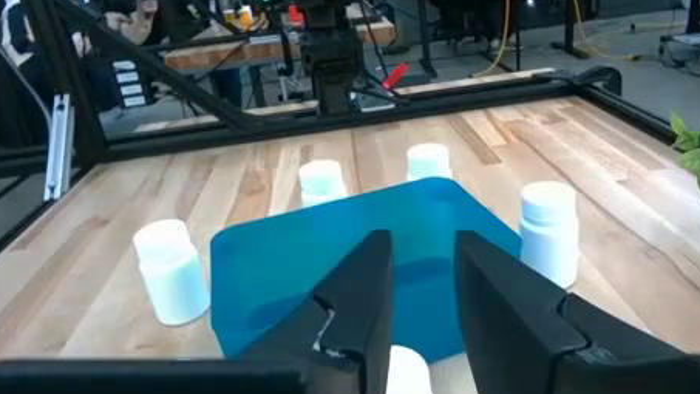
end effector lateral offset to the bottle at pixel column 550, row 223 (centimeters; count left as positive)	-10.1
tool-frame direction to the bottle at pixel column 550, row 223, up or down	down
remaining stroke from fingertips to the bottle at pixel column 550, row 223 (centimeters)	20.9
